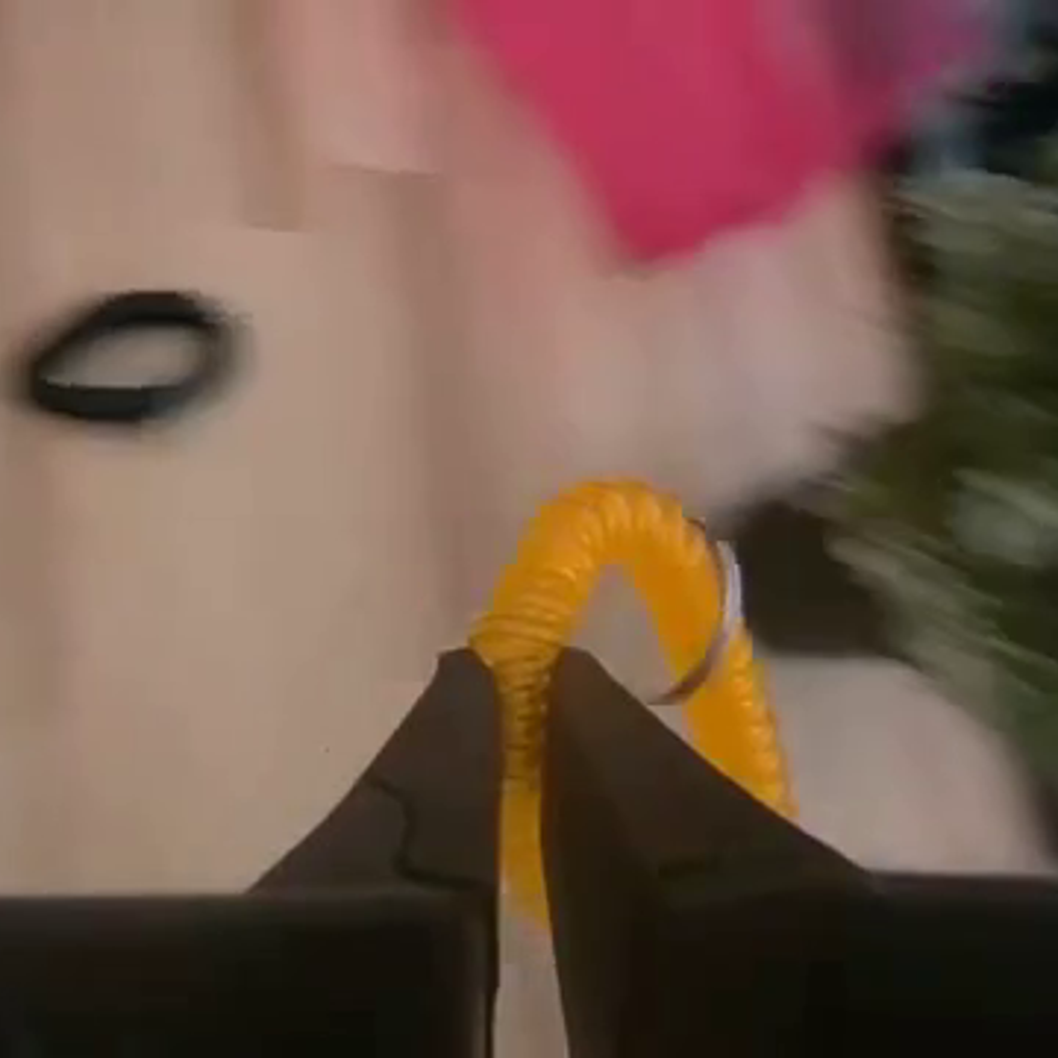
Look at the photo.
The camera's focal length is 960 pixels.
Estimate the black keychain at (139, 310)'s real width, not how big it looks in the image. approx. 3.7 cm
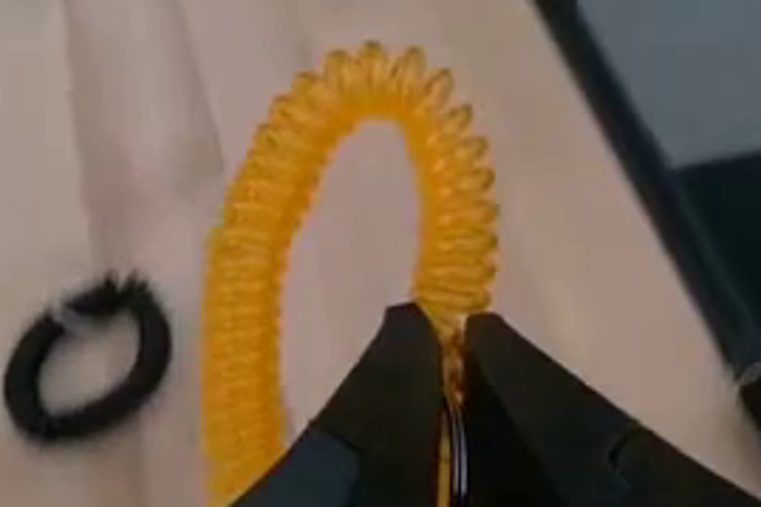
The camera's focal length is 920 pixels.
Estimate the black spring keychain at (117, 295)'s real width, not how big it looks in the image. approx. 5.3 cm
